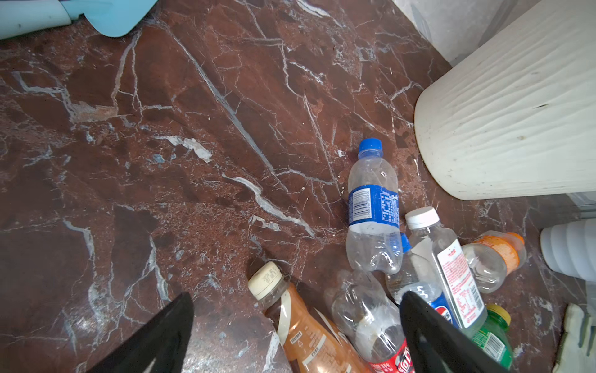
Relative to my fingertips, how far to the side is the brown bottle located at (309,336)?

13 millimetres to the right

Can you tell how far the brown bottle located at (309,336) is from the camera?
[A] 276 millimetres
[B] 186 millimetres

B

